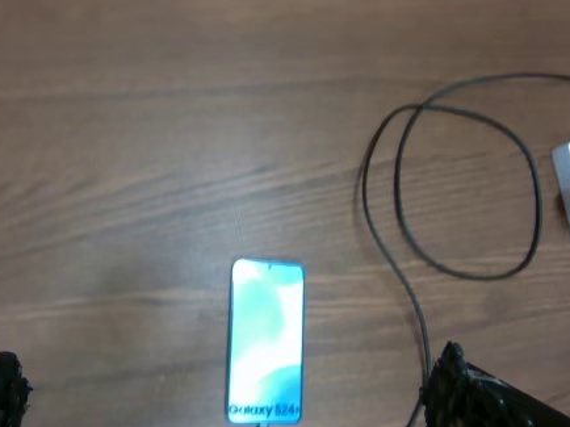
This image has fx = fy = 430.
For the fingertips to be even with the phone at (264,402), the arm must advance 230 mm.
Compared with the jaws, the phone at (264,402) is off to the right.
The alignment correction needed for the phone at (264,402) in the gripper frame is 29 mm right and 268 mm down.
